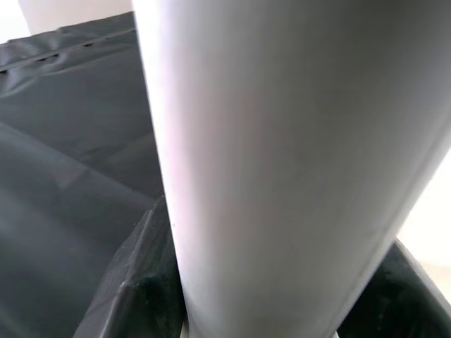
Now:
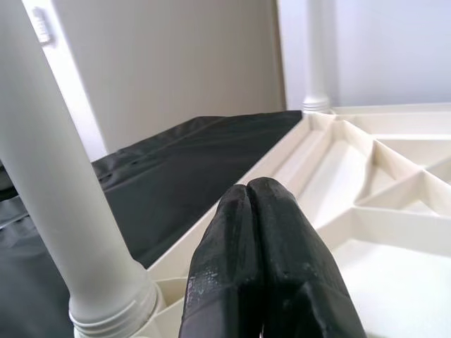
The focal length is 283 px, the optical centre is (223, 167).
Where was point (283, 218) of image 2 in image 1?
on the gripper
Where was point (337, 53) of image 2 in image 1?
out of view
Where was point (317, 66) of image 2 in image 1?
out of view
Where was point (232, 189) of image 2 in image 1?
on the gripper
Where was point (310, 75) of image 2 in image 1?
out of view
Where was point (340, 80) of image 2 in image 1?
out of view
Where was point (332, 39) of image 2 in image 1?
out of view
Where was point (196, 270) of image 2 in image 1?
on the gripper
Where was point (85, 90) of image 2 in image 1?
out of view
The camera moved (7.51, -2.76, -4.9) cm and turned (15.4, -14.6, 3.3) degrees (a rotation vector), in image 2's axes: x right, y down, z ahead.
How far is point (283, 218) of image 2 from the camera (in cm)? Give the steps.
In image 1: it moves with the camera, so can't triangulate
Depth: about 6.9 cm
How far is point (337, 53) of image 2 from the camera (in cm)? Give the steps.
In image 1: out of view, so can't triangulate
Depth: about 51.5 cm
